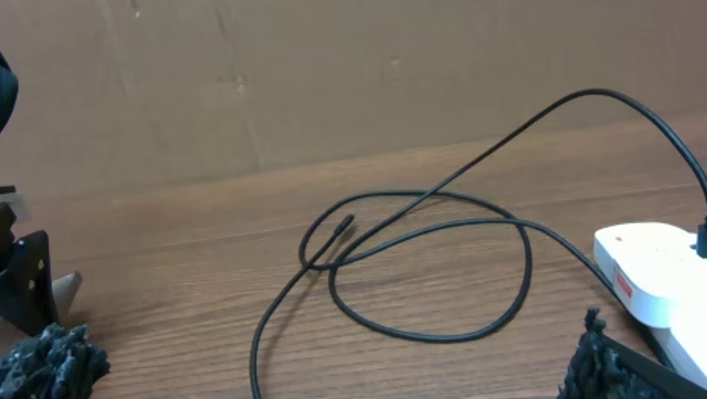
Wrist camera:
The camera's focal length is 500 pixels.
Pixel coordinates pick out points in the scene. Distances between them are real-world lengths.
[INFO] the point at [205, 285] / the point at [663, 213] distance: 39.8cm.
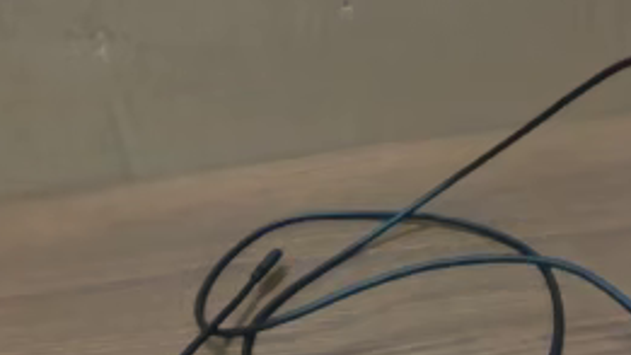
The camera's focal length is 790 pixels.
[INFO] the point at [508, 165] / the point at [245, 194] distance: 19.0cm.
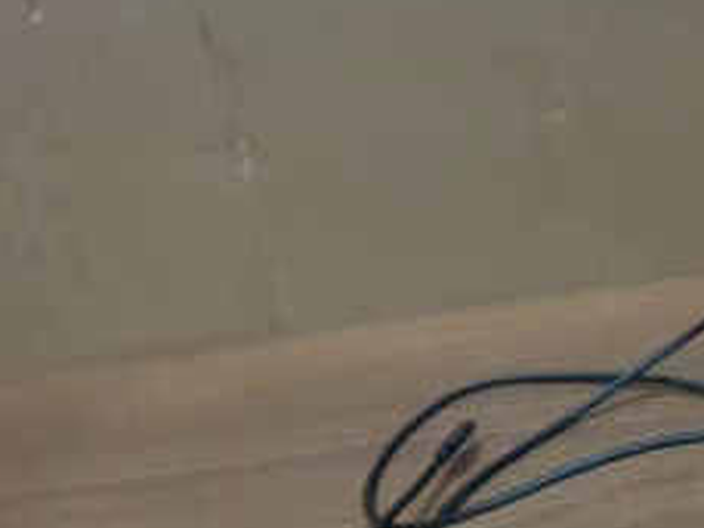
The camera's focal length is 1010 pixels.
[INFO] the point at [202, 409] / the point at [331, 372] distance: 7.8cm.
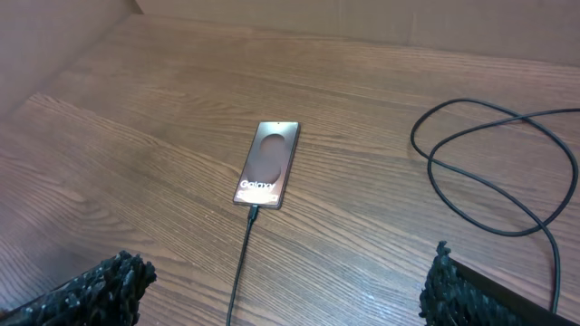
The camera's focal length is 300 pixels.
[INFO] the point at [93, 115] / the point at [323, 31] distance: 56.5cm.
